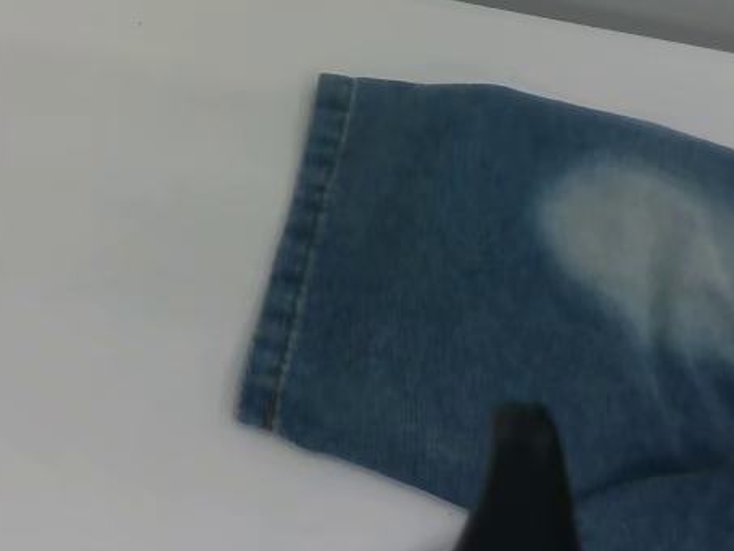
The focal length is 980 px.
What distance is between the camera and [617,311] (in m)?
0.447

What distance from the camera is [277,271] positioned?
42.4cm

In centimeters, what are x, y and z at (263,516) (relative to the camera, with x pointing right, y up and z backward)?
(-3.9, -9.1, -37.8)

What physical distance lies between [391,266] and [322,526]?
0.377 ft

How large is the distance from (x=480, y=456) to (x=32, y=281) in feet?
0.631

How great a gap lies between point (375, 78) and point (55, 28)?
0.151m

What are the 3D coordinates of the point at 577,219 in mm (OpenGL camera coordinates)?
(100, 26, -465)

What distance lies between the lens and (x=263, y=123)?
1.515 ft

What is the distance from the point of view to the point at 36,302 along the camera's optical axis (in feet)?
1.308

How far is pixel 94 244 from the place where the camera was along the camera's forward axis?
1.362 ft

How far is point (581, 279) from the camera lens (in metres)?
0.450

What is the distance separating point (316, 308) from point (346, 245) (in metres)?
0.034

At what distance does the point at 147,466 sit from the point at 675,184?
0.290 m

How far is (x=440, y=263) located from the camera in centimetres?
43.6

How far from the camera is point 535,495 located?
0.101 metres

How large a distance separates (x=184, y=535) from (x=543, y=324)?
0.175 meters

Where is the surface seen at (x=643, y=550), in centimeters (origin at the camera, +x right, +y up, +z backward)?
(10.8, -10.7, -38.5)

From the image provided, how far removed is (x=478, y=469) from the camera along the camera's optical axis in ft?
1.301
